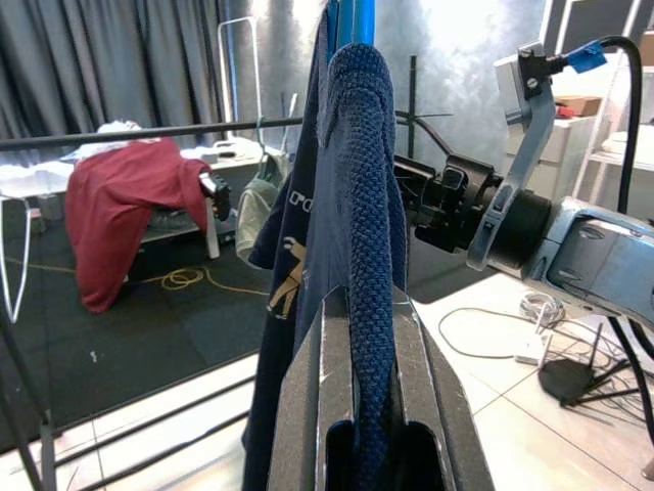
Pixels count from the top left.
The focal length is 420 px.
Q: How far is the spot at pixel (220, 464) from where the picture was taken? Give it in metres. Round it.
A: 0.98 metres
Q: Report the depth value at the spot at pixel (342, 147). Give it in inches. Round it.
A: 4 inches
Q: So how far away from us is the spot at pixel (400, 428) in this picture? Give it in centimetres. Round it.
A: 7 centimetres
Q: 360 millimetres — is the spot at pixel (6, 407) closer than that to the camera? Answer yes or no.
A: No
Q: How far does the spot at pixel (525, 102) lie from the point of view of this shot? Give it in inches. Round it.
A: 10 inches
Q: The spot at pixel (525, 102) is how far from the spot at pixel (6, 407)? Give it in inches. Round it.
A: 35 inches
